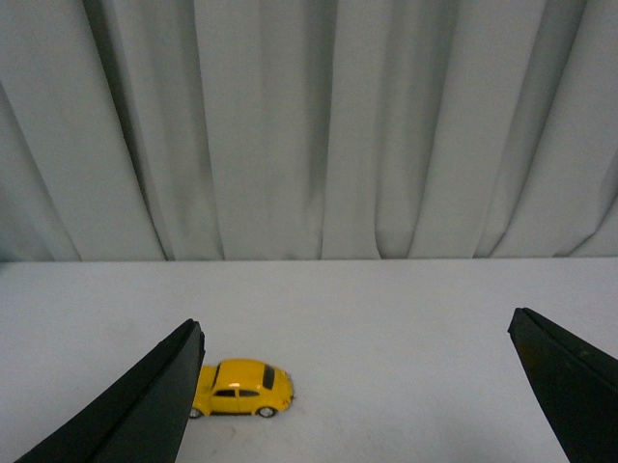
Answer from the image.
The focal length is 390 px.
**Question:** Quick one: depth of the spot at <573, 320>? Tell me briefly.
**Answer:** 17.9 in.

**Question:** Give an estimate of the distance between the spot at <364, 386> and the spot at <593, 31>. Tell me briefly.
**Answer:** Close to 16.2 in.

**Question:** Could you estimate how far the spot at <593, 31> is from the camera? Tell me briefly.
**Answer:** 14.4 in or so.

